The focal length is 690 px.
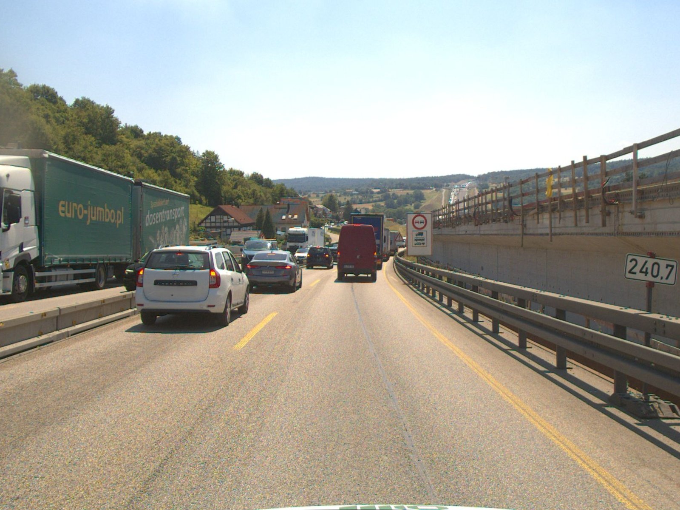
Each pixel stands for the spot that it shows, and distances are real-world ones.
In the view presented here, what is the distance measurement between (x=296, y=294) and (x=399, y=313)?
23.3ft

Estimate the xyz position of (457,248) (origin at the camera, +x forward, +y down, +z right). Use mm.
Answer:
(55725, -495, 9638)

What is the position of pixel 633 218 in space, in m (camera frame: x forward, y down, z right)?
(17.96, -0.93, 7.76)

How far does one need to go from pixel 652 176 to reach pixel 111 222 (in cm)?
1800

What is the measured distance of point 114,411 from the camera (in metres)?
6.63

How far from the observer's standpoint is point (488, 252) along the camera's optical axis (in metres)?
42.0

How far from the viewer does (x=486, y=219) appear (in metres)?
36.2

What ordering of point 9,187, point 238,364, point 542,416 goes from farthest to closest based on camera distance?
1. point 9,187
2. point 238,364
3. point 542,416

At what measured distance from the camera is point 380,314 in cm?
1625

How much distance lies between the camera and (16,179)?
60.9 feet

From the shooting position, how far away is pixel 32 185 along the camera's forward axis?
19.2m

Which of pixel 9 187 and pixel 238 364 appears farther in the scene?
pixel 9 187

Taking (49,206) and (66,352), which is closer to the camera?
(66,352)

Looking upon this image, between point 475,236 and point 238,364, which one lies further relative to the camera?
point 475,236

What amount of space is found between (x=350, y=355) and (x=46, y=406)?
4403mm

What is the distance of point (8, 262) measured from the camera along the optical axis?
18.4 m

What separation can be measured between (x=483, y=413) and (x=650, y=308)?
1477 cm

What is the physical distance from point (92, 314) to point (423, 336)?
20.3ft

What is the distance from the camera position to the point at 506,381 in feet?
26.9

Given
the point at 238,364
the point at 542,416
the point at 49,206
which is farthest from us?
the point at 49,206

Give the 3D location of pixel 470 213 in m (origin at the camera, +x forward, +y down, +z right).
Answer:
(41.43, -2.41, 7.94)

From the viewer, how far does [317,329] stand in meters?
13.2

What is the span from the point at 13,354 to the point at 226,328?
422 centimetres
